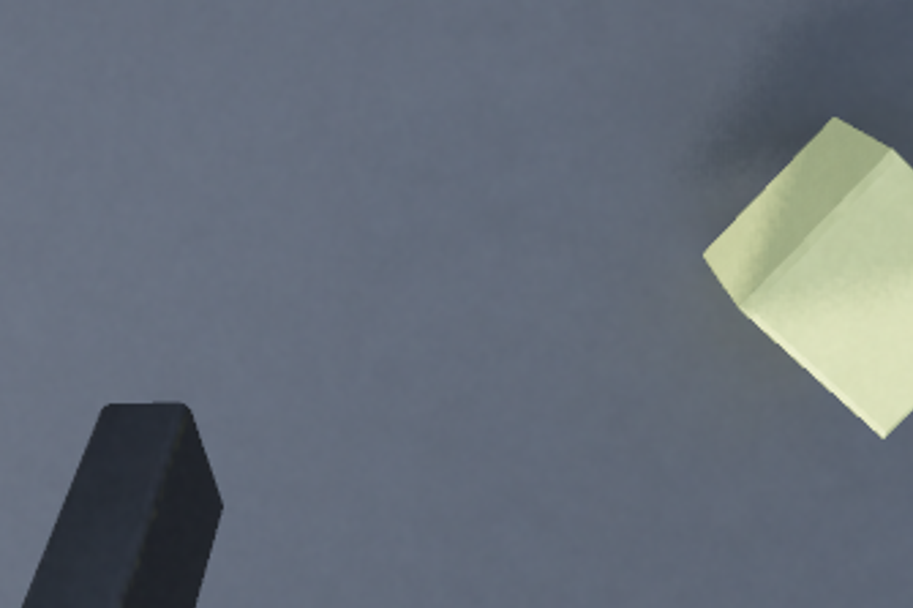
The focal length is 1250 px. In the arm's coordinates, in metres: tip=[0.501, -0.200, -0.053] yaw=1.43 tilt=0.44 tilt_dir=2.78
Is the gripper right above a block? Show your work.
Block: at (865, 274)
Spot straight below the gripper: (644, 311)
Offset right in the picture ≈ 0.020 m
Offset up in the picture ≈ 0.010 m
Picture right, in the arm's axes = (cos(yaw), sin(yaw)) = (cos(1.43), sin(1.43)) = (0.140, 0.990)
Picture up, in the arm's axes = (-sin(yaw), cos(yaw)) = (-0.990, 0.140)
Move = offset right × picture right + offset up × picture up = 0.020 × (0.140, 0.990) + 0.010 × (-0.990, 0.140) = (-0.007, 0.021) m
Goal = tip + move = (0.501, -0.200) + (-0.007, 0.021) = (0.494, -0.179) m
Distance to move = √((-0.007)² + 0.021²) = 0.022 m
Lined up (within 0.02 m)? 0.022 ≥ 0.02, so no
